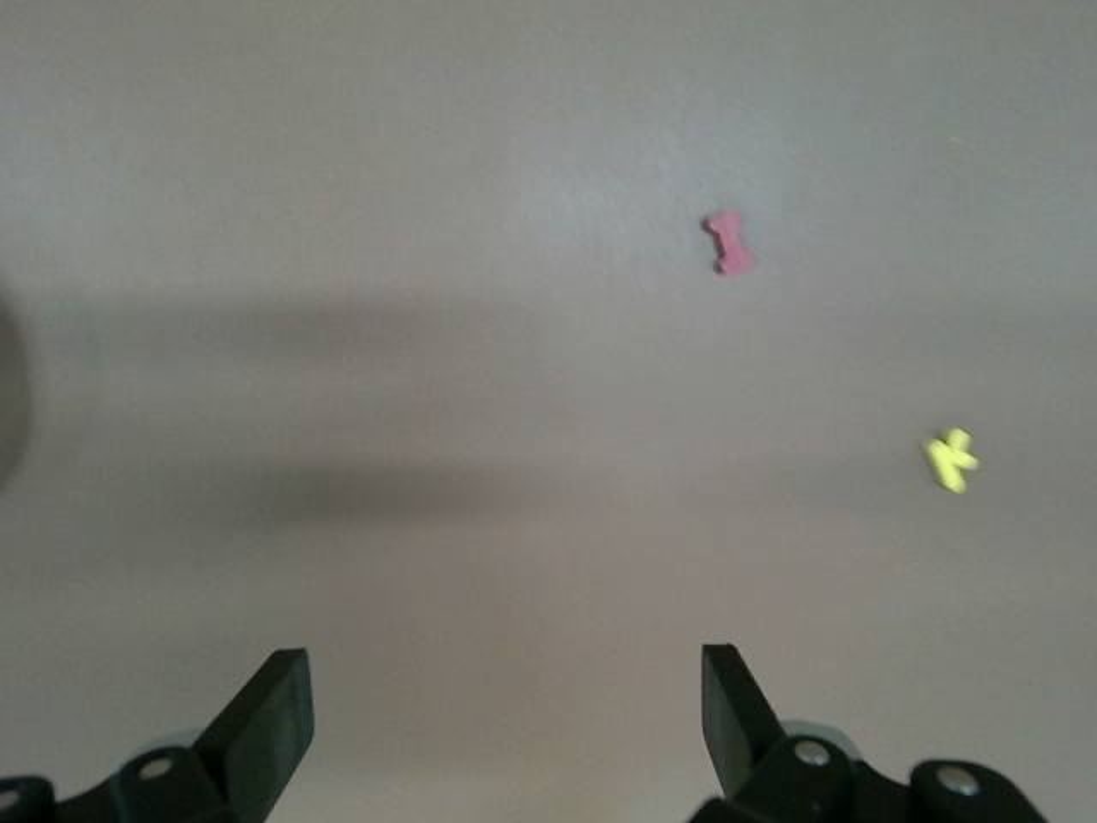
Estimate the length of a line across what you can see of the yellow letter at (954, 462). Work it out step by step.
Real size: about 3.4 cm
Edge pixels: (942, 435), (965, 487)
Size in pixels = sqrt((965 - 942)^2 + (487 - 435)^2) = 57 px
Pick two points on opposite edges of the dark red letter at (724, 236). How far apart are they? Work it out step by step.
Real size: about 3.3 cm
Edge pixels: (718, 213), (736, 274)
Size in pixels = sqrt((736 - 718)^2 + (274 - 213)^2) = 64 px
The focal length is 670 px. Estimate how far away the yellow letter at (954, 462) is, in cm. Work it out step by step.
Distance from the camera = focal length * real size / size in pixels = 670 * 3.4 / 57 = 40.0 cm
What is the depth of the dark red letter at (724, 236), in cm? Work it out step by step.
Distance from the camera = focal length * real size / size in pixels = 670 * 3.3 / 64 = 34.5 cm
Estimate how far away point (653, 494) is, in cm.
37.7
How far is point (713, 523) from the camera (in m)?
0.384
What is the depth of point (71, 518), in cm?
35.5
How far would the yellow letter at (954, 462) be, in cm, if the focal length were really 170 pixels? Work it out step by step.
Distance from the camera = focal length * real size / size in pixels = 170 * 3.4 / 57 = 10.1 cm
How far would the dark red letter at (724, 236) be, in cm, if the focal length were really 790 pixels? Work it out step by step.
Distance from the camera = focal length * real size / size in pixels = 790 * 3.3 / 64 = 40.7 cm
